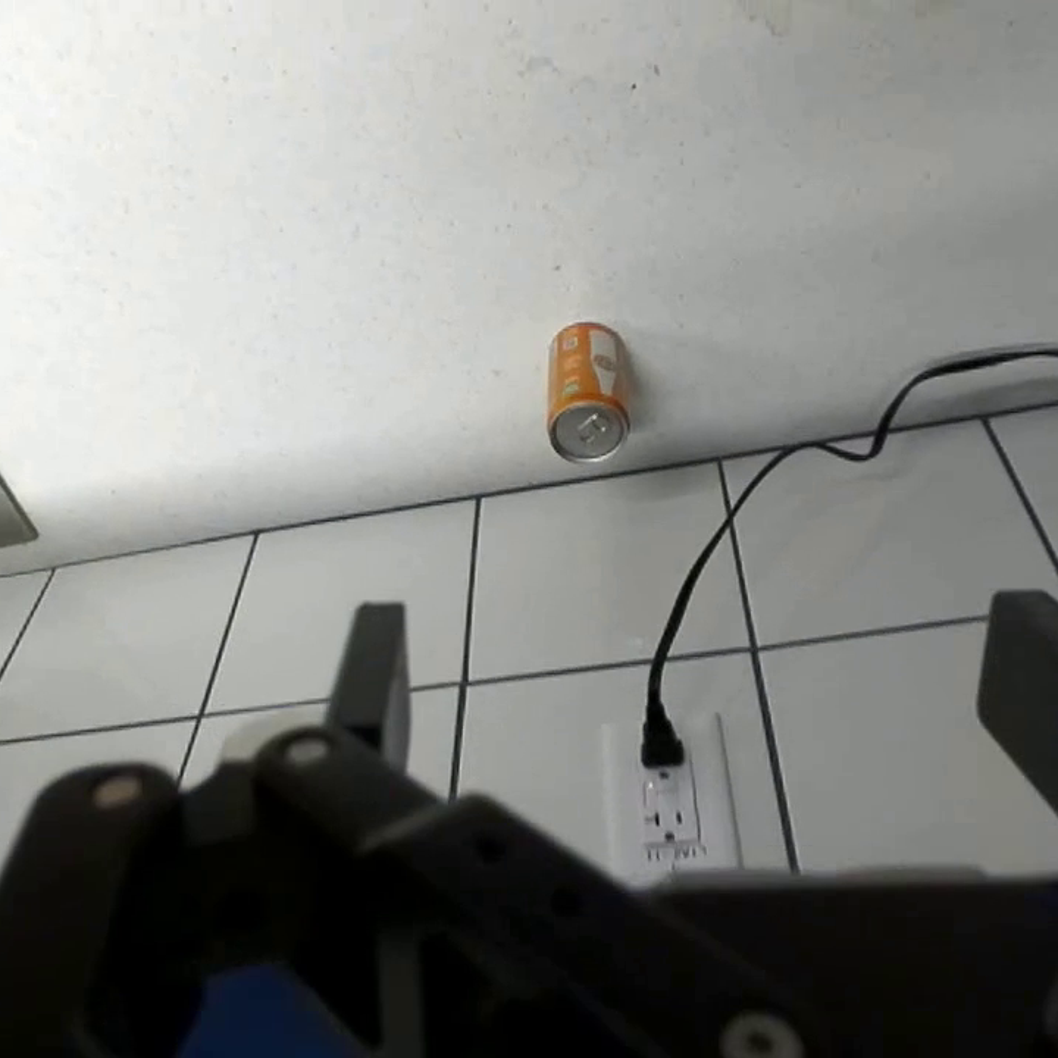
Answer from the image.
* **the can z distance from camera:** 77.4 centimeters
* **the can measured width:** 5.3 centimeters
